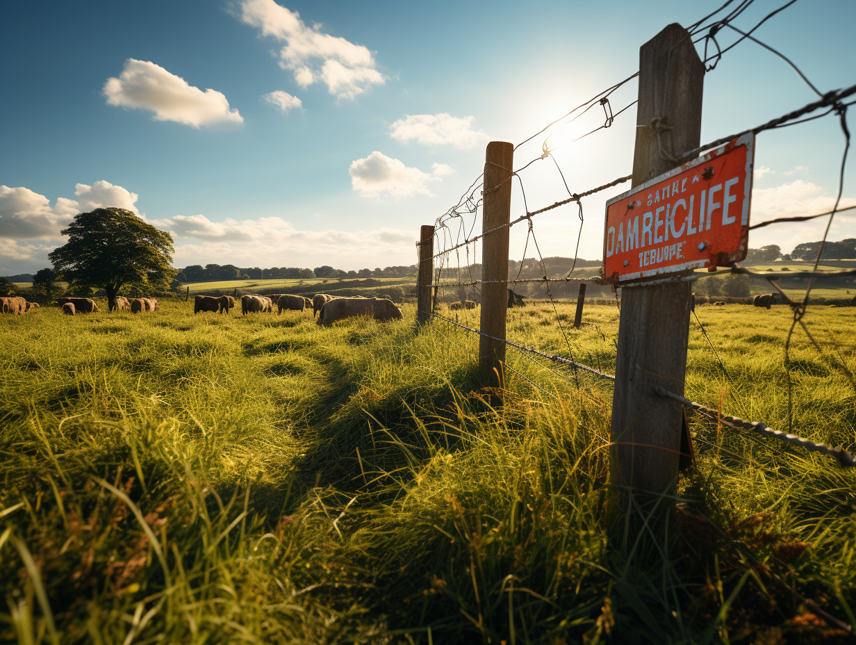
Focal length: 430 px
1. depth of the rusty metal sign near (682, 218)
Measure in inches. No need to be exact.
Seen from the camera, the rusty metal sign near (682, 218) lies at a depth of 40 inches.
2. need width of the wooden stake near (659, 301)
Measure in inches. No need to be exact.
For the wooden stake near (659, 301), the width is 6 inches.
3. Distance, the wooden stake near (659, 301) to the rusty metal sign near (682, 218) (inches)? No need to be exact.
The distance separating the wooden stake near (659, 301) and the rusty metal sign near (682, 218) is roughly 8 inches.
